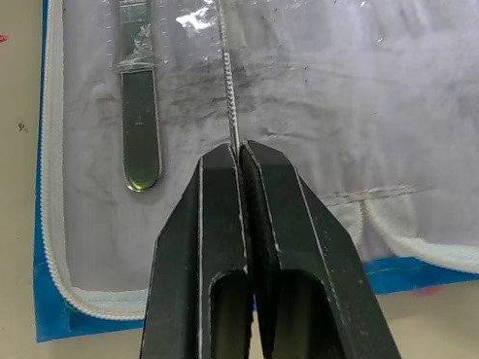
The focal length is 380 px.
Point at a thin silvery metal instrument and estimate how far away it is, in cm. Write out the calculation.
Position in the image: (140, 131)
Edges: (119, 45), (150, 43)
Span in the image = √((150 − 119)² + (45 − 43)²) = 31 px
True span ≈ 1.0 cm
Depth = focal length × true span ÷ span in the image = 380 × 1.0 ÷ 31 = 12.3 cm
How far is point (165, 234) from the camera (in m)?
0.066
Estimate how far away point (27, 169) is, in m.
0.128
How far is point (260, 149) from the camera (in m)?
0.100
